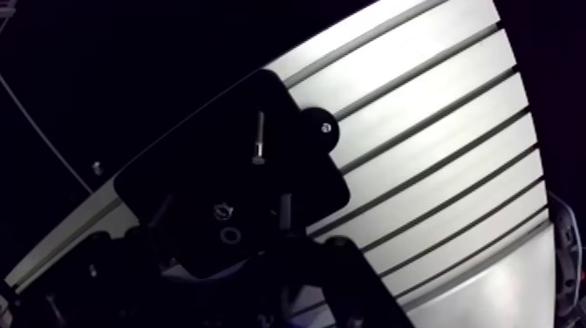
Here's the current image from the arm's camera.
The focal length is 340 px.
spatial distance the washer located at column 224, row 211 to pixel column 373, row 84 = 7 inches
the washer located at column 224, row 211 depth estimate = 13 inches
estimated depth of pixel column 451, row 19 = 10 inches
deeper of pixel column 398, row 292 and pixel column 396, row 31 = pixel column 398, row 292
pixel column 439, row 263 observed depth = 15 inches
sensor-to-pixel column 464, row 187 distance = 13 inches
